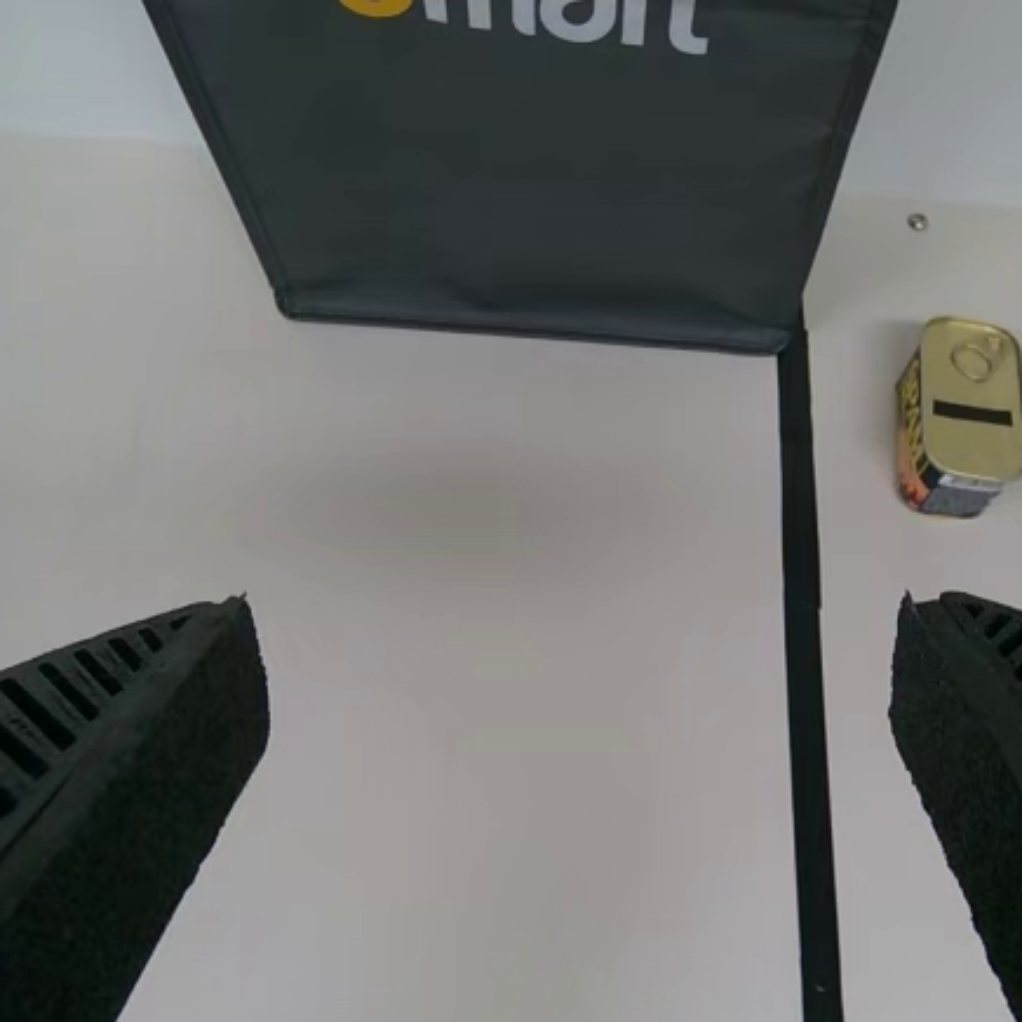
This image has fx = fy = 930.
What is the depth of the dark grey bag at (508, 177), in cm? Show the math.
True size ≈ 29.3 cm
Edge pixels: (224, 177), (837, 177)
Apparent size = 837 - 224 = 613 px
Depth = focal length * true size / apparent size = 930 * 29.3 / 613 = 44.5 cm
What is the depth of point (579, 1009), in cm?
38.9
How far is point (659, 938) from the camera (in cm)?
40.3
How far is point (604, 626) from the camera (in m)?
0.463
